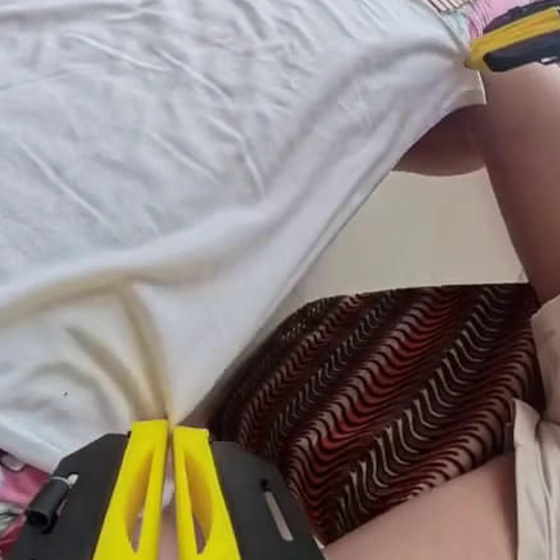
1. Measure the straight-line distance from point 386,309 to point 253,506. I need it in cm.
47.1 cm
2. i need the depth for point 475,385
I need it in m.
0.321 m
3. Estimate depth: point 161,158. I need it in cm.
17.4 cm
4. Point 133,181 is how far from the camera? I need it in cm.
16.7 cm
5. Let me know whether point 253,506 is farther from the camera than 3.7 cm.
yes
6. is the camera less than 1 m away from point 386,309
yes
